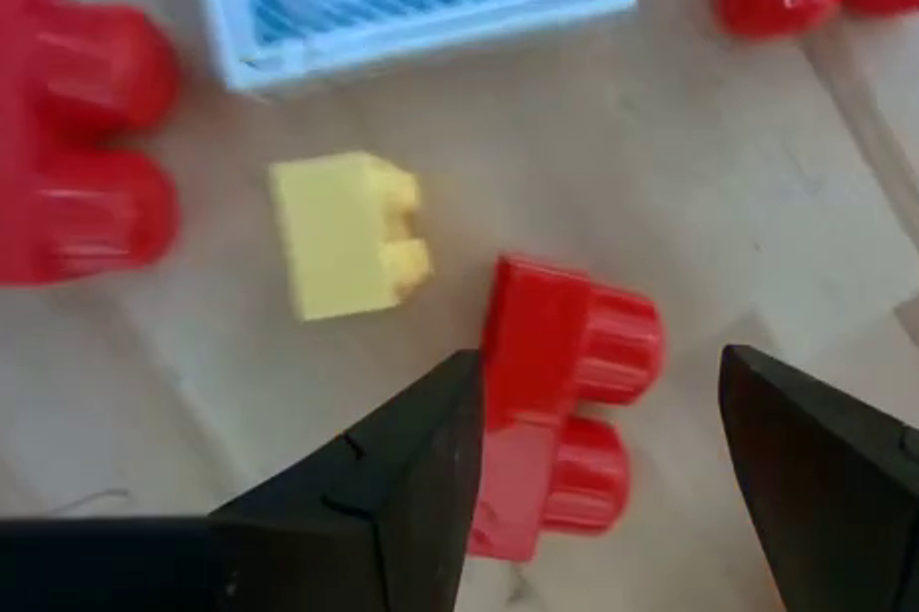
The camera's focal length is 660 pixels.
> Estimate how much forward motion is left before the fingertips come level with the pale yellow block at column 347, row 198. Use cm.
Around 3.2 centimeters forward.
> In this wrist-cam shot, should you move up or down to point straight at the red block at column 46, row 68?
Needs to go up.
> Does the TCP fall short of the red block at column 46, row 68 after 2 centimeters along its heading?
Yes.
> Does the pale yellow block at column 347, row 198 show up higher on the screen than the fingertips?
Yes.
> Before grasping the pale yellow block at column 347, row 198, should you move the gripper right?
No.
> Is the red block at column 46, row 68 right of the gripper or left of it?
I'm going with left.
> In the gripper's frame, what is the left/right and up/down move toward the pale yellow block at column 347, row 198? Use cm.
Shift 5.2 centimeters left and 2.4 centimeters up.
